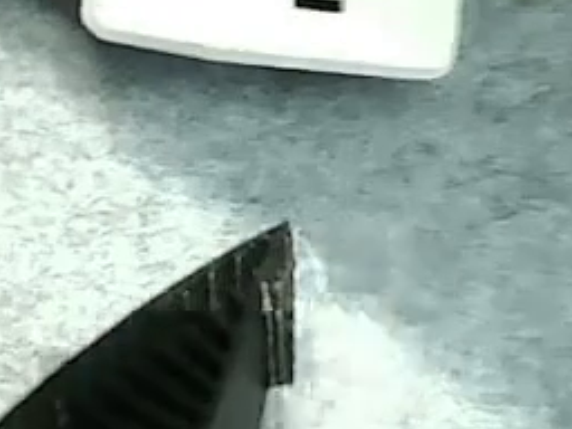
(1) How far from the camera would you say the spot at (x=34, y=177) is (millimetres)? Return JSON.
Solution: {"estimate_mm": 153}
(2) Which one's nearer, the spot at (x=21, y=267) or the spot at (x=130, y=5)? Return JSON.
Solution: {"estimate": "spot at (x=130, y=5)"}
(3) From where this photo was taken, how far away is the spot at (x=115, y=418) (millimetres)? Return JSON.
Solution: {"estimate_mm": 100}
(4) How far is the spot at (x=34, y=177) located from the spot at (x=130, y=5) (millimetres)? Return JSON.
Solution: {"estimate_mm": 39}
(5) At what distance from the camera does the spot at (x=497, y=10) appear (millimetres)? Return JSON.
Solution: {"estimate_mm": 150}
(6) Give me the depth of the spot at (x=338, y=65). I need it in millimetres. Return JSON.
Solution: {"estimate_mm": 131}
